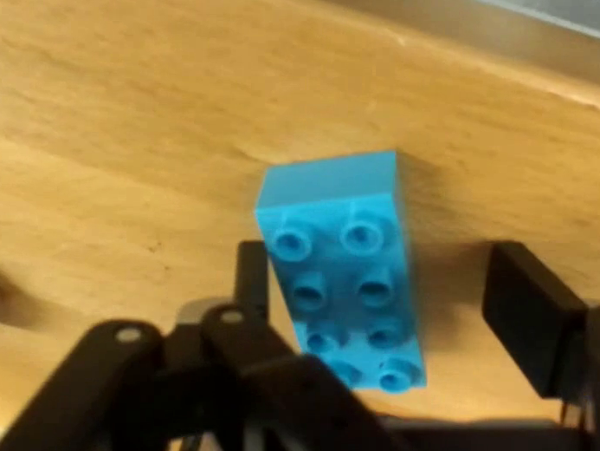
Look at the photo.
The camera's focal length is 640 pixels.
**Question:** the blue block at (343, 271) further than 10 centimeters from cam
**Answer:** yes

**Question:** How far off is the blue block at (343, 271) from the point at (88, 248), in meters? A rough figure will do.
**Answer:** 0.08 meters

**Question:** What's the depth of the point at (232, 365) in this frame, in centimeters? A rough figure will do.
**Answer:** 11 centimeters

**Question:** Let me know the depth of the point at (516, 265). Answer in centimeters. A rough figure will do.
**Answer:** 15 centimeters

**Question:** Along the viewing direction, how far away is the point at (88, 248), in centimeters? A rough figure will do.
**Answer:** 19 centimeters

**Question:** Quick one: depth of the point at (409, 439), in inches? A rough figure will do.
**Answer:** 4 inches

